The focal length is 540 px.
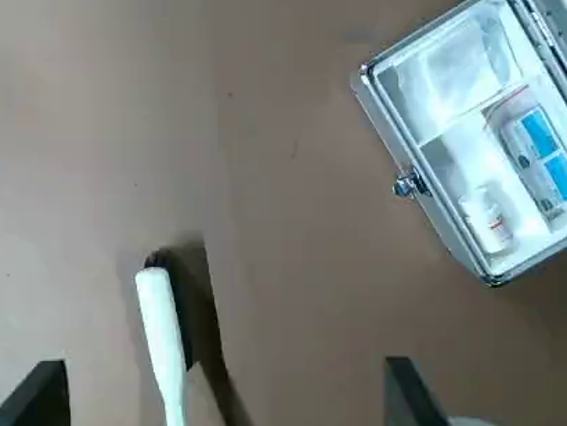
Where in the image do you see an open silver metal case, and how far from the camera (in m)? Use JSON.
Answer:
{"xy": [535, 145], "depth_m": 0.528}

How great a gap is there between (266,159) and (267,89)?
8.2 centimetres

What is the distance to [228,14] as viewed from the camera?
1.966ft

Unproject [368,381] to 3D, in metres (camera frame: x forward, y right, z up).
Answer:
(0.666, 0.102, -0.202)

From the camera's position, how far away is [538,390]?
0.664 metres

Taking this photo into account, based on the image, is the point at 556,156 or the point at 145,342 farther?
the point at 145,342

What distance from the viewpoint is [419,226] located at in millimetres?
635

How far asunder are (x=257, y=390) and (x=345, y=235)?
219mm

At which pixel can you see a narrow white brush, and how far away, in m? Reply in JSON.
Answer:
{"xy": [166, 353], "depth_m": 0.601}

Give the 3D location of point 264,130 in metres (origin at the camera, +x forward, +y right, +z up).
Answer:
(0.620, -0.022, 0.096)

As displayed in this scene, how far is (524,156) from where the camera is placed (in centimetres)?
53.0

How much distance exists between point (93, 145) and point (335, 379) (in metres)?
0.405

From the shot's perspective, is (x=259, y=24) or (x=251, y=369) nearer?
(x=259, y=24)

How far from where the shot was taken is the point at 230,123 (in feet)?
2.031

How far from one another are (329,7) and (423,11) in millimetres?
106

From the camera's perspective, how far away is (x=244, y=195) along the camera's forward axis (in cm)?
63.2

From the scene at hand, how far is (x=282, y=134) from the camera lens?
620mm

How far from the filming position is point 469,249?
0.526 m

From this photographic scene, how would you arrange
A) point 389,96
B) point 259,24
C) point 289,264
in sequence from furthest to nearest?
point 289,264 → point 259,24 → point 389,96
